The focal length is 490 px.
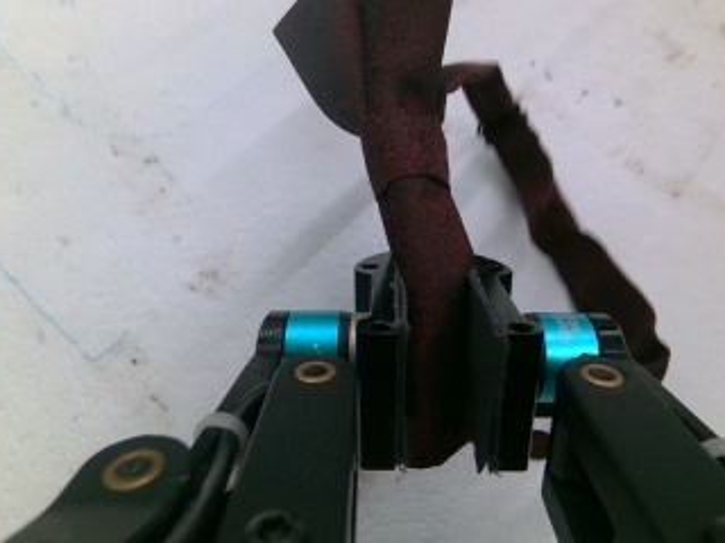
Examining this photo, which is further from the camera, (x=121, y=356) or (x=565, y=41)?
(x=565, y=41)

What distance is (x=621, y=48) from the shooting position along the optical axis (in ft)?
0.698

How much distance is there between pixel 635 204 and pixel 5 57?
10.32 inches

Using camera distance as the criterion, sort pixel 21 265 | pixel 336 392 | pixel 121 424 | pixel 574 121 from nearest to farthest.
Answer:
1. pixel 336 392
2. pixel 121 424
3. pixel 21 265
4. pixel 574 121

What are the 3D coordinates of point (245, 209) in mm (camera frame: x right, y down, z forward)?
(-42, -23, 181)

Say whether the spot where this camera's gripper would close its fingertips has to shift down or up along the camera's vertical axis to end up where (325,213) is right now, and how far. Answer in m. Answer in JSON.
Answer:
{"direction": "up", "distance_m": 0.028}

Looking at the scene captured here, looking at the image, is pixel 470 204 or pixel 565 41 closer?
pixel 470 204

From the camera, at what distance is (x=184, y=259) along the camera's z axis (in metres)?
0.173

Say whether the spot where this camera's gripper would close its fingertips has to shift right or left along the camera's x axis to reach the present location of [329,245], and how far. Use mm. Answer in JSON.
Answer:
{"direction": "left", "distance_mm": 25}

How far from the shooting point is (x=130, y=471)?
57 mm

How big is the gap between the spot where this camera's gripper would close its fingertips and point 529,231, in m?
0.081

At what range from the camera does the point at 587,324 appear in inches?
3.00

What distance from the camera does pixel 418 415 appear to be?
85mm

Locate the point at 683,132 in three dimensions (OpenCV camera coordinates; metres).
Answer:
(0.131, -0.057, 0.194)

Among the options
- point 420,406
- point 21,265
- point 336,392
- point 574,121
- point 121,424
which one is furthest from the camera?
point 574,121

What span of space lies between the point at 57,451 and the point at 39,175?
10.2 cm

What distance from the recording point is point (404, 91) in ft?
0.308

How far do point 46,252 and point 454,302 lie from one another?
0.507 feet

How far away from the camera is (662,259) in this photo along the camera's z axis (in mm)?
172

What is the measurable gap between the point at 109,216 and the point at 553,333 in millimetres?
163

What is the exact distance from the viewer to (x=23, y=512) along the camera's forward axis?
142 millimetres

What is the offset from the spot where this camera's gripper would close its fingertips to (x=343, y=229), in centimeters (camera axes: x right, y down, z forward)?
(-2.1, -2.2, 6.4)

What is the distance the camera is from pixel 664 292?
6.57 inches

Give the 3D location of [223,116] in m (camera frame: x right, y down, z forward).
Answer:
(-0.055, -0.062, 0.198)

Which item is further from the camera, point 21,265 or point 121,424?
point 21,265

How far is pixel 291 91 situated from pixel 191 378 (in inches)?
4.72

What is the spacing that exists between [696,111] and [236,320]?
202 millimetres
